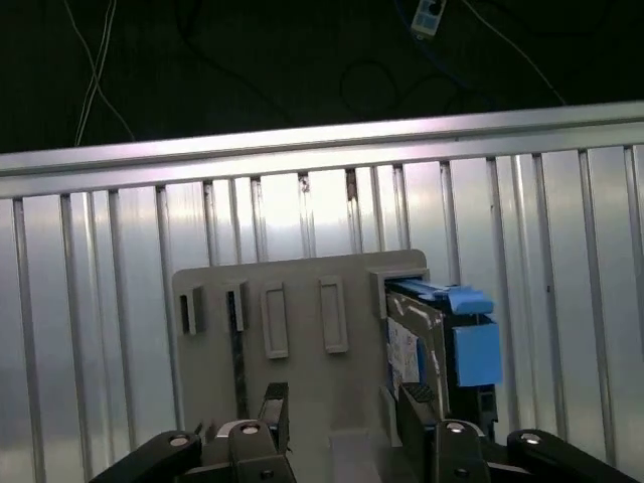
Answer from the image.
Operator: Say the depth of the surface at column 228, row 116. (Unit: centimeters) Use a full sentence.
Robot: The surface at column 228, row 116 sits 114.7 centimeters from the camera.
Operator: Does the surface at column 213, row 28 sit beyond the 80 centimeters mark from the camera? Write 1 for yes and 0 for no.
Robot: 1
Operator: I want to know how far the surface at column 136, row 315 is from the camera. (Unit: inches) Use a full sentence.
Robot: Looking through the camera, the surface at column 136, row 315 is about 12.9 inches away.
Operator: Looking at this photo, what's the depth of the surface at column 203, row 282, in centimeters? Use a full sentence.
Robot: Measured from the camera, the surface at column 203, row 282 is 32.1 centimeters away.
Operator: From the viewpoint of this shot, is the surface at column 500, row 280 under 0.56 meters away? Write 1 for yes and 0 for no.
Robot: 1
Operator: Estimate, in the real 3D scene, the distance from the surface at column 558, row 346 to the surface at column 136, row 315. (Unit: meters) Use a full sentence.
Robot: A string stretched from the surface at column 558, row 346 to the surface at column 136, row 315 would measure 0.352 meters.
